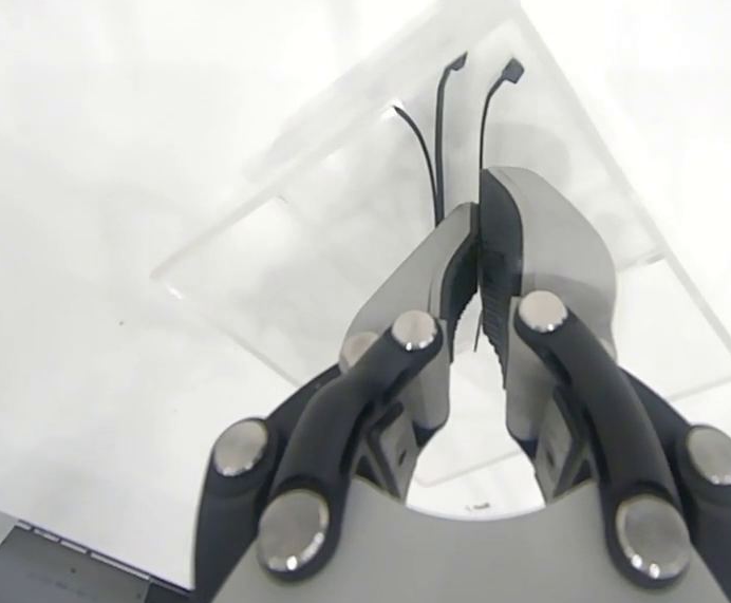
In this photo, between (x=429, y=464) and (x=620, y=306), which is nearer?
(x=620, y=306)

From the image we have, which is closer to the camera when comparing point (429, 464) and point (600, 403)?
point (600, 403)

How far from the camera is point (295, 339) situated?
0.597 ft

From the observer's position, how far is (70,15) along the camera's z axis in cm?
12.0

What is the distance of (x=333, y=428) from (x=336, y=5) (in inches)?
3.48

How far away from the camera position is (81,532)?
1.059ft

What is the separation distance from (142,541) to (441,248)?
0.28m

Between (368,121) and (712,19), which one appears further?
(368,121)

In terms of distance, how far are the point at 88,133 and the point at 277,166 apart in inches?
2.03

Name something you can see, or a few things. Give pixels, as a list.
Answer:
- clear square plastic sheet (639,311)
- black plastic zip tie (438,143)

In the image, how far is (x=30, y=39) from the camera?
0.13 meters

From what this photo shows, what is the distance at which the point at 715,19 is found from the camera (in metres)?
0.08

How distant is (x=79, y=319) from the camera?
199 mm

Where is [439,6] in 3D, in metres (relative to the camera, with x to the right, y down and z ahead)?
(0.016, -0.066, 0.094)

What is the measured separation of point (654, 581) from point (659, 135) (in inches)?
3.66

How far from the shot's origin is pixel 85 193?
15.8 centimetres

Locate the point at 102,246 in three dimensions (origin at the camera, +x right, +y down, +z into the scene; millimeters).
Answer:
(-80, -20, 171)

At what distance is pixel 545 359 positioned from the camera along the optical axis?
0.08 metres
